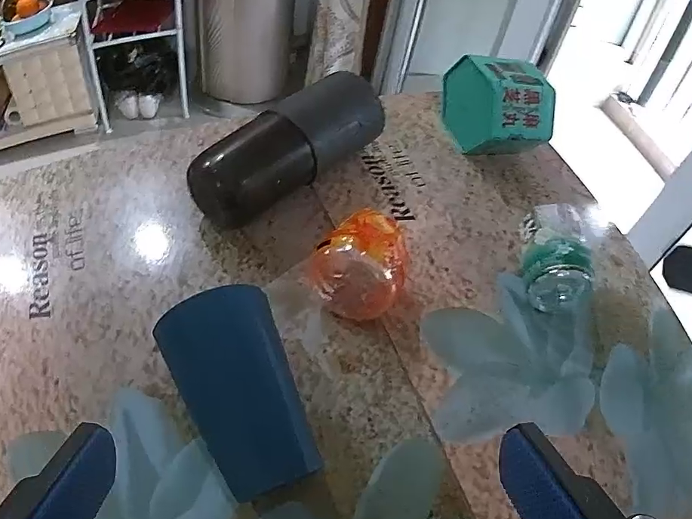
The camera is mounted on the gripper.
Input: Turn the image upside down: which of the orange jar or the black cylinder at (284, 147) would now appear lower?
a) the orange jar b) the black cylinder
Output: b
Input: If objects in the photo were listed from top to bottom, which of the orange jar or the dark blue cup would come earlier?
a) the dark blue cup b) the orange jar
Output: b
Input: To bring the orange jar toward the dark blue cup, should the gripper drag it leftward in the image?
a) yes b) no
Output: a
